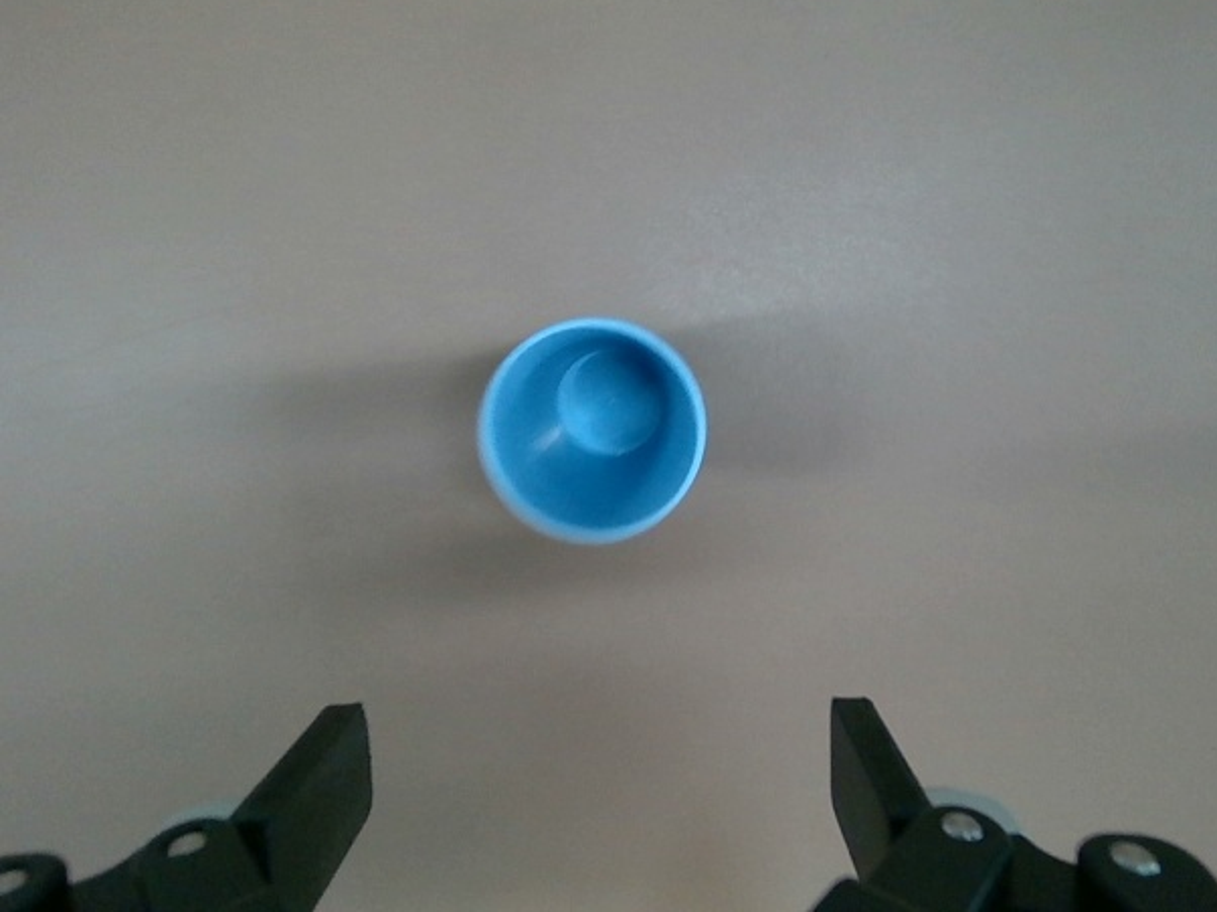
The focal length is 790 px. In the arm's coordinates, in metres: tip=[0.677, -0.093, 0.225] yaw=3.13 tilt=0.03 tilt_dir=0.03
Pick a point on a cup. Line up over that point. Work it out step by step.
Cup: at (591, 427)
Going straight down, the gripper lands at: (639, 495)
Offset right in the image: about -0.022 m
Offset up in the image: about 0.034 m
Image right, in the arm's axes = (cos(yaw), sin(yaw)) = (cos(3.13), sin(3.13)) = (-1.000, 0.012)
Image up, in the arm's axes = (-sin(yaw), cos(yaw)) = (-0.012, -1.000)
Move = offset right * image right + offset up * image up = -0.022 * (-1.000, 0.012) + 0.034 * (-0.012, -1.000) = (0.022, -0.034) m
Target = tip + move = (0.677, -0.093) + (0.022, -0.034) = (0.699, -0.127) m
Distance to move = sqrt(0.022^2 + (-0.034)^2) = 0.040 m
Lined up to begin with (within 0.02 m)? 0.040 >= 0.02, so no
